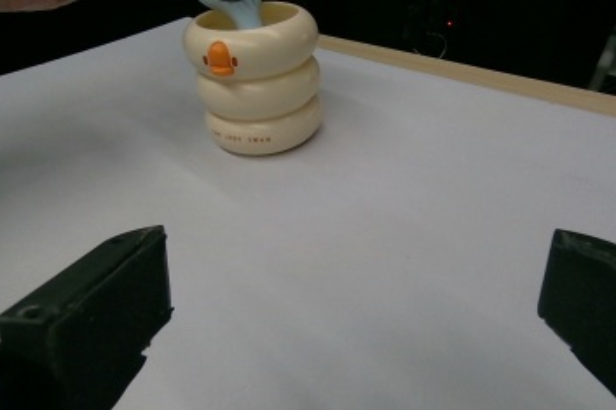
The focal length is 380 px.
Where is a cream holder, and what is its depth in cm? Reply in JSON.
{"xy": [255, 65], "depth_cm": 26.3}
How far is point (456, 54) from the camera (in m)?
1.620
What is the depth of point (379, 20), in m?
1.419
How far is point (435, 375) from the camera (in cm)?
17.0
